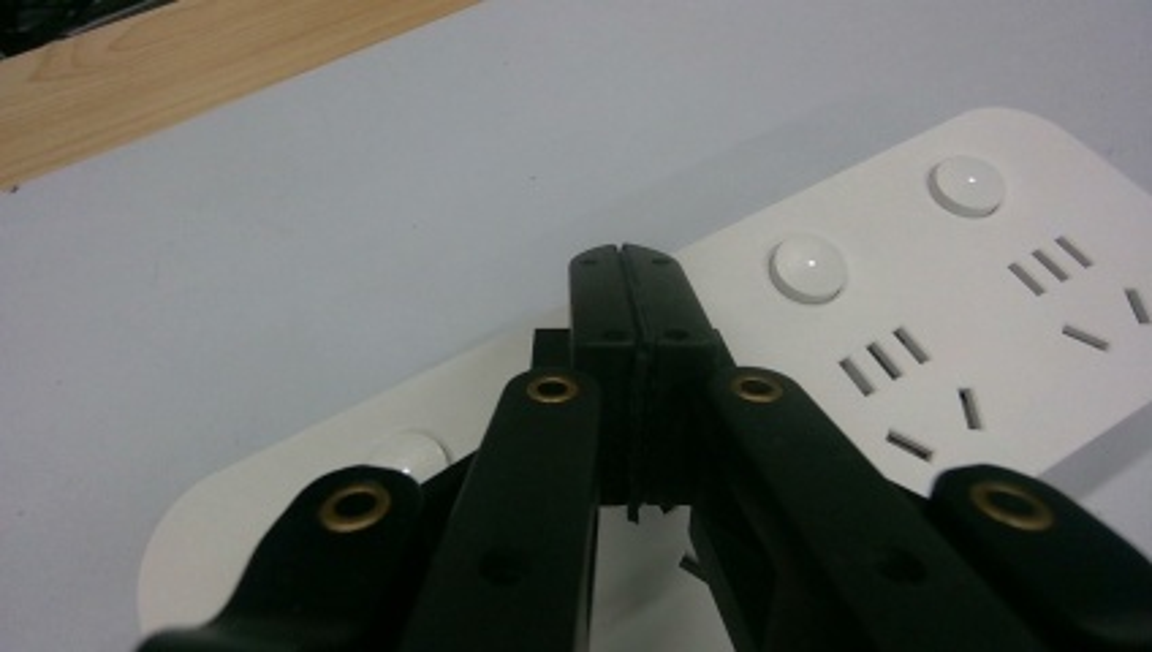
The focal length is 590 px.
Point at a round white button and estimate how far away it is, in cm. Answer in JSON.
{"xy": [808, 264], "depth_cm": 11.6}
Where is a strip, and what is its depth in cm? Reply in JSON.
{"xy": [979, 311], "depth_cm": 11.2}
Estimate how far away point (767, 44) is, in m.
0.19
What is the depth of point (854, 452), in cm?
6.5
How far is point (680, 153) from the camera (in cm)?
17.3
